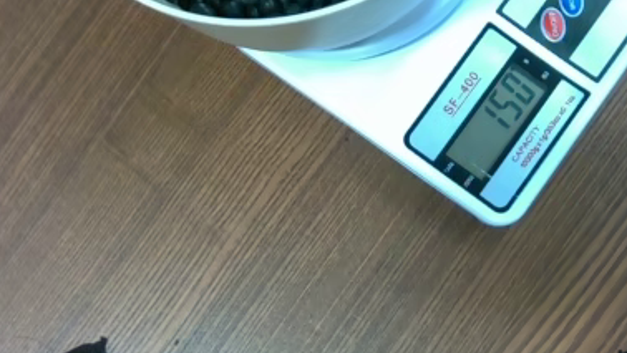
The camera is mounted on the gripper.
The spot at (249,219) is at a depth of 27.0 cm.
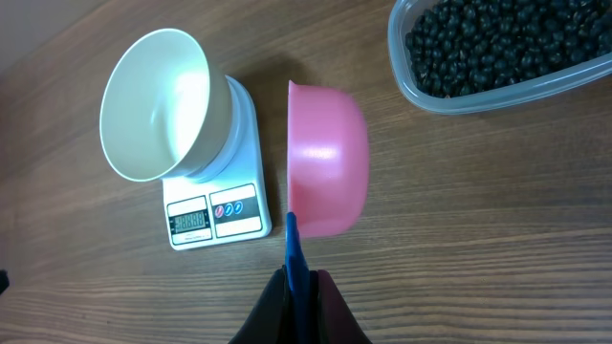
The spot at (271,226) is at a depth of 35.3 cm.
